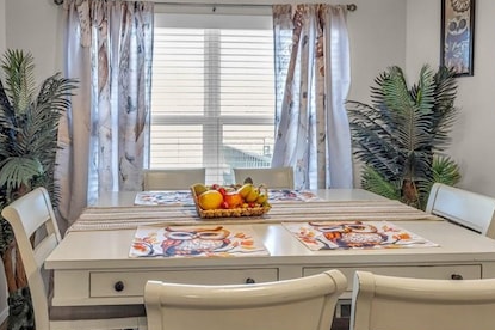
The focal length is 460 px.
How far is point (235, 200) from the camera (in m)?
1.807
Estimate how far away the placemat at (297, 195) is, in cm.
230.9
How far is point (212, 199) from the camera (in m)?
1.780
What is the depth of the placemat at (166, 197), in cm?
217.8
